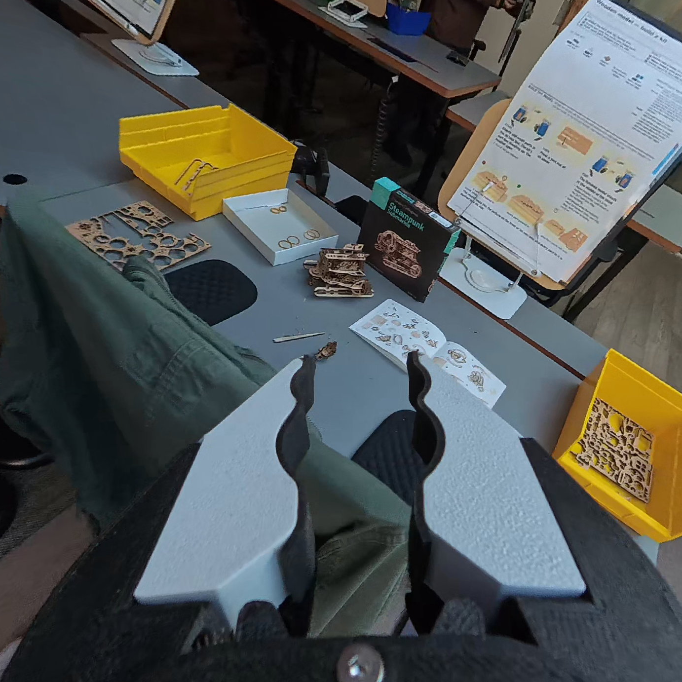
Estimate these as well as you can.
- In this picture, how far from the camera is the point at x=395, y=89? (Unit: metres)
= 2.14
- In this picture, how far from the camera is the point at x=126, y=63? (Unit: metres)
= 1.31
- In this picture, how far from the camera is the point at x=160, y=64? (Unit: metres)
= 1.36
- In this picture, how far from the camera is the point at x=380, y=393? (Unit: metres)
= 0.68
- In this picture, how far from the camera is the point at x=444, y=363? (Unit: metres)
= 0.75
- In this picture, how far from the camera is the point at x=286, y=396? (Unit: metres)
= 0.11
